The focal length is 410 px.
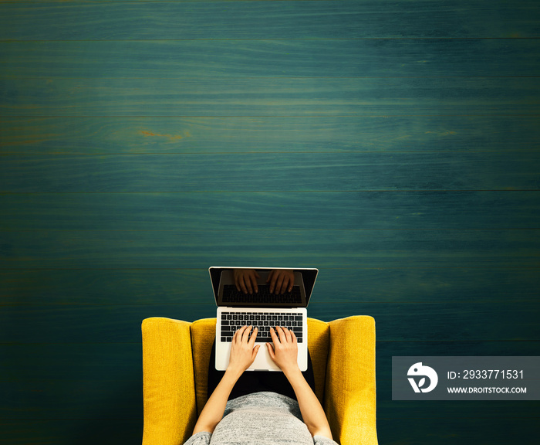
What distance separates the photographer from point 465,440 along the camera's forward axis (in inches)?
75.5

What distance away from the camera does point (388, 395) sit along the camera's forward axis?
1916 millimetres

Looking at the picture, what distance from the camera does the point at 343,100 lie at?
1929 mm

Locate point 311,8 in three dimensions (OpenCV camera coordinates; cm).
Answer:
(20, -102, 193)

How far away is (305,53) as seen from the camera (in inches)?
75.8

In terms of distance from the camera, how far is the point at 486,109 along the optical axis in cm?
193

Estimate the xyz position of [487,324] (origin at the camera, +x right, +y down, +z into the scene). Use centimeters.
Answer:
(103, 48, 192)

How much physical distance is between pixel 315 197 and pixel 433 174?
1.86 ft

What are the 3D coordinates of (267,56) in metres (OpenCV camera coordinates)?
(-0.01, -0.79, 1.93)

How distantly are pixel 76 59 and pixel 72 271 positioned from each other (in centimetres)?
100

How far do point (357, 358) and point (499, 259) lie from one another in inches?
40.5

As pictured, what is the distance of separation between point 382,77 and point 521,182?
83 centimetres

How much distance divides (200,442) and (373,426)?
53 cm

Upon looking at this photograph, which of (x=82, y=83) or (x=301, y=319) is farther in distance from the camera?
(x=82, y=83)

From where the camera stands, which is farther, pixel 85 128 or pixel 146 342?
pixel 85 128

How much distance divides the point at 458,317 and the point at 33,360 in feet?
6.58

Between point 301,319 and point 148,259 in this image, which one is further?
point 148,259

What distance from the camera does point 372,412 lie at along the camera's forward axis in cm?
129

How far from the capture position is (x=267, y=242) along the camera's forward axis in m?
1.92

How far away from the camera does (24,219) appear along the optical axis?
1897 millimetres

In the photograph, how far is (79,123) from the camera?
6.27 feet
